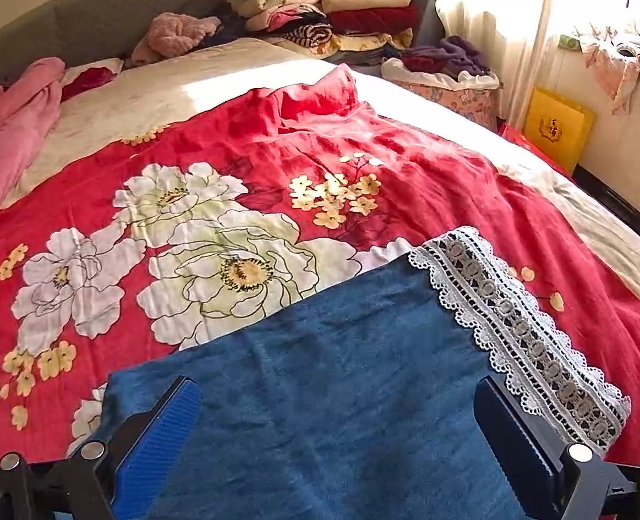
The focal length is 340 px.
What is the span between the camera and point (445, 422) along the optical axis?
0.171 m

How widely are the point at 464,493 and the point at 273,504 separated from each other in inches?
4.14

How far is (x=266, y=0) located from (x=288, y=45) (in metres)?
0.298

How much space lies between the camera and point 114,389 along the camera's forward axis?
17.4 cm

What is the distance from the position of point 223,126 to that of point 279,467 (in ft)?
1.393

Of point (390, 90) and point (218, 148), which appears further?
point (390, 90)

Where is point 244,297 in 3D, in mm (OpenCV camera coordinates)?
(-57, 28, 250)

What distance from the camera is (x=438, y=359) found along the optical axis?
197mm

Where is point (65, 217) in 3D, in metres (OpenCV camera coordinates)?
(-0.297, -0.057, 0.312)

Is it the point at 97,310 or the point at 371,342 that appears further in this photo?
the point at 97,310

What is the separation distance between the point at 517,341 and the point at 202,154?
1.321 feet

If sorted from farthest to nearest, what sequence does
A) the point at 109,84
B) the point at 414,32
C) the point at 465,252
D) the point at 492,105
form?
the point at 414,32 → the point at 492,105 → the point at 109,84 → the point at 465,252

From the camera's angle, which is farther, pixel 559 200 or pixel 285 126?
pixel 285 126

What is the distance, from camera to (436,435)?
6.55 inches

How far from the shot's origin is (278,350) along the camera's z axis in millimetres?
202

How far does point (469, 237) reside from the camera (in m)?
0.241

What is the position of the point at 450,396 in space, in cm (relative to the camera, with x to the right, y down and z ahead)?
(7.8, 8.1, 18.1)

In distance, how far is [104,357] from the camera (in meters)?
0.210

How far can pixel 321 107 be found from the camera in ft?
1.594

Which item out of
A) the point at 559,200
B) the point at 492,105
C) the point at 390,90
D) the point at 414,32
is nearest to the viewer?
the point at 559,200

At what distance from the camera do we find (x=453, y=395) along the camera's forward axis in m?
0.182

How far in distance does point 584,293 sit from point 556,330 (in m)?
0.069

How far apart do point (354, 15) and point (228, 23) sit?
2.068ft
